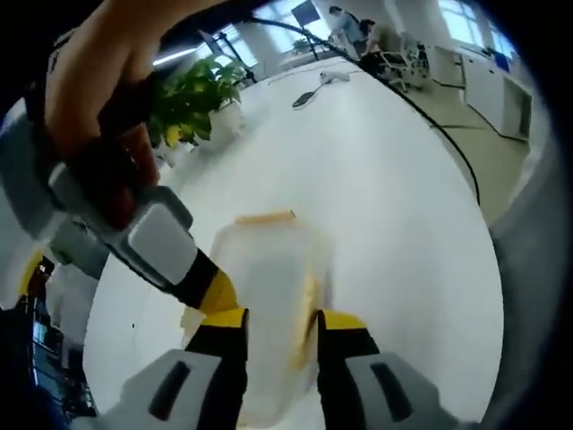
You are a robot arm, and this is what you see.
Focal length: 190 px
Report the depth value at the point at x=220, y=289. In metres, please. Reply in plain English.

The point at x=220, y=289 sits about 0.097 m away.

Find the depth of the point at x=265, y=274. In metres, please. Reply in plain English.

About 0.226 m from the camera.

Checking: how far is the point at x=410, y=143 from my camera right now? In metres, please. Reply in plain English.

Its depth is about 0.245 m.

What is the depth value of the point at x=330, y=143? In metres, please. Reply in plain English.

0.329 m from the camera.

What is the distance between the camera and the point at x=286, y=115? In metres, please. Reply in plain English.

Roughly 0.510 m.

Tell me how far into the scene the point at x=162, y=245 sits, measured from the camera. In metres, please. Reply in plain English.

Looks like 0.064 m.

